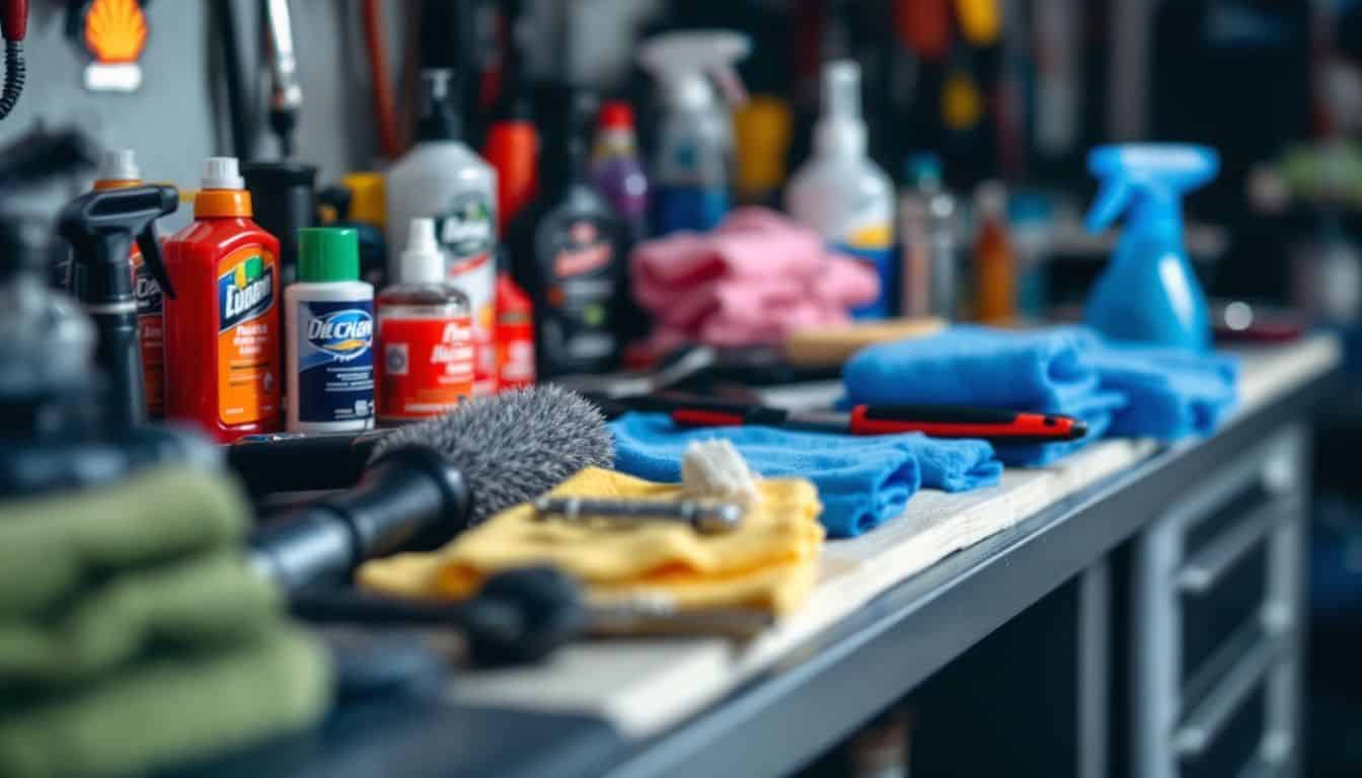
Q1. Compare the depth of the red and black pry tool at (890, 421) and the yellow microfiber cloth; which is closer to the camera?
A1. the yellow microfiber cloth

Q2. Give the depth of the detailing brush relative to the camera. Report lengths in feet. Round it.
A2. approximately 4 ft

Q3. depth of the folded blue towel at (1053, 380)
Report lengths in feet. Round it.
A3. approximately 5 ft

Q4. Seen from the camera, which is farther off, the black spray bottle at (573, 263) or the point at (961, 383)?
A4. the black spray bottle at (573, 263)

